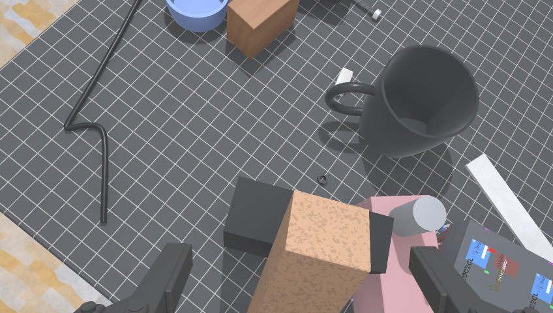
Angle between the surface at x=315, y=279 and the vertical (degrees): 30°
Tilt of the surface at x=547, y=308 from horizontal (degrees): 0°
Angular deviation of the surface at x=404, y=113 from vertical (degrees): 90°
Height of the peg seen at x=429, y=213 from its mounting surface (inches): 1.8 in
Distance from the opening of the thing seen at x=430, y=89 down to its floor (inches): 3.3 in
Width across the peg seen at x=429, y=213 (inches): 1.0 in
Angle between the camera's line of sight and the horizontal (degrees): 72°
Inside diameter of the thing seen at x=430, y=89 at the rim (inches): 3.4 in
